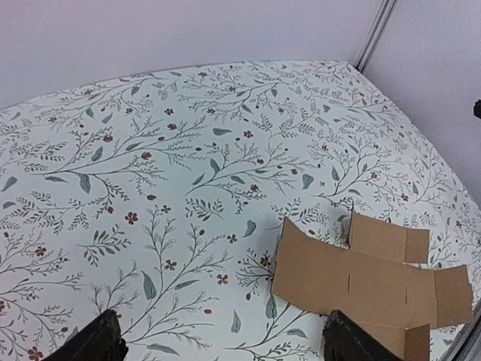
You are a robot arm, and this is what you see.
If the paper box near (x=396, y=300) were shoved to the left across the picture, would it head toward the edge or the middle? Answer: The middle.
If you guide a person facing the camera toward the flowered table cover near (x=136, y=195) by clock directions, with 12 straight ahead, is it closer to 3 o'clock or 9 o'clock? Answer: 3 o'clock.
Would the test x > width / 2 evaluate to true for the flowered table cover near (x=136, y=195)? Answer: No.
